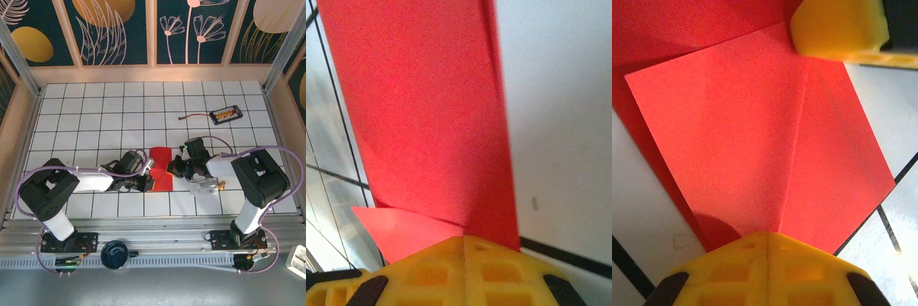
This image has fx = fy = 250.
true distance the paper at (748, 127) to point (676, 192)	3 cm
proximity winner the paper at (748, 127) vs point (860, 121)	the paper at (748, 127)
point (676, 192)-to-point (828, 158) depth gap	3 cm
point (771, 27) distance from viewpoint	10 cm
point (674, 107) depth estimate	8 cm
